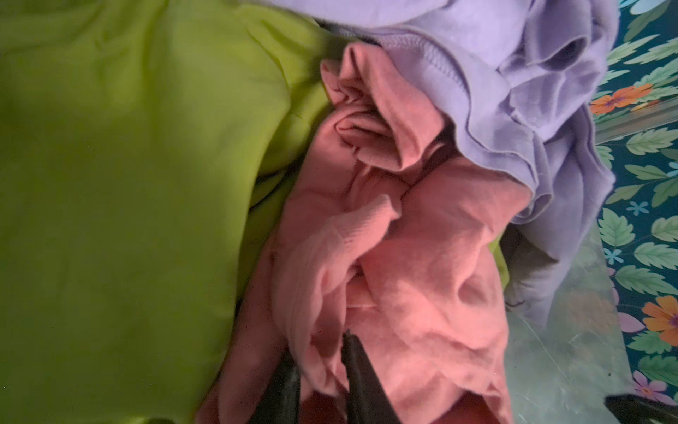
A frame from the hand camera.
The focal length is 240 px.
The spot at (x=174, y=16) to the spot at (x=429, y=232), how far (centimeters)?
about 12.6 cm
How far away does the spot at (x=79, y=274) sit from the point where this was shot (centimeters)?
about 7.5 cm
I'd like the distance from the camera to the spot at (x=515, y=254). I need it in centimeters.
about 18.2 cm
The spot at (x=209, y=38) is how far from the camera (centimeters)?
about 8.9 cm
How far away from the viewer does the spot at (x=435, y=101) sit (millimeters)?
about 113 mm
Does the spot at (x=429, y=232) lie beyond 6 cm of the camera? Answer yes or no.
yes
